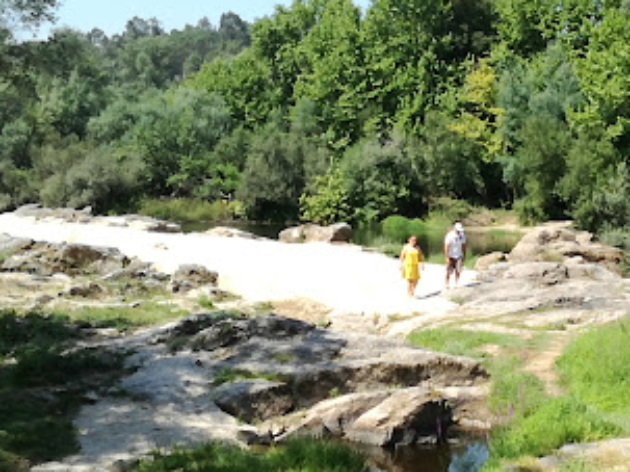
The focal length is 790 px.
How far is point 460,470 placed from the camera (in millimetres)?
10503

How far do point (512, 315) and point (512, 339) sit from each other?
2545mm

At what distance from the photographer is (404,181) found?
5958 centimetres

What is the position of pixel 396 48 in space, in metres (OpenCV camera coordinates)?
(7.41, -16.92, 71.54)

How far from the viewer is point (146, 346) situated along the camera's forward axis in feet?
52.1

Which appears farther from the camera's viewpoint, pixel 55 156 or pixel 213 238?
pixel 55 156

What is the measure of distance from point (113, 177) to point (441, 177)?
24533 mm

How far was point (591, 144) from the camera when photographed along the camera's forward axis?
49435mm

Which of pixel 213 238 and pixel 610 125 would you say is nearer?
pixel 213 238

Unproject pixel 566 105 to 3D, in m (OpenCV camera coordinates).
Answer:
(17.94, -9.41, 54.73)

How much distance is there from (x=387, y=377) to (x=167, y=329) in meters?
5.33

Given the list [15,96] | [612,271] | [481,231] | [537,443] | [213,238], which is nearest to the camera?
[537,443]

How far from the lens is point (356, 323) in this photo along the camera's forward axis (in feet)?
64.6

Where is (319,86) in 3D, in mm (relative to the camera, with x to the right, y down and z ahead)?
(557, -13801, 74058)

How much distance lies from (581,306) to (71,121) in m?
64.7

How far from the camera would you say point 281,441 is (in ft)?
37.9

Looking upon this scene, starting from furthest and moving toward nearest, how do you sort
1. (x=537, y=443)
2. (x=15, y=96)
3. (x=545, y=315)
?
(x=15, y=96)
(x=545, y=315)
(x=537, y=443)

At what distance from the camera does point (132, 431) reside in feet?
37.5

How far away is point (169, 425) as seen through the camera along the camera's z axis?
11740 millimetres

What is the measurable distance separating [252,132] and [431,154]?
78.3 ft

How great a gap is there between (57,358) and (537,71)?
2122 inches

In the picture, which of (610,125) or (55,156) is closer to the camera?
(610,125)

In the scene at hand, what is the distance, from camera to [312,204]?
58.4 meters
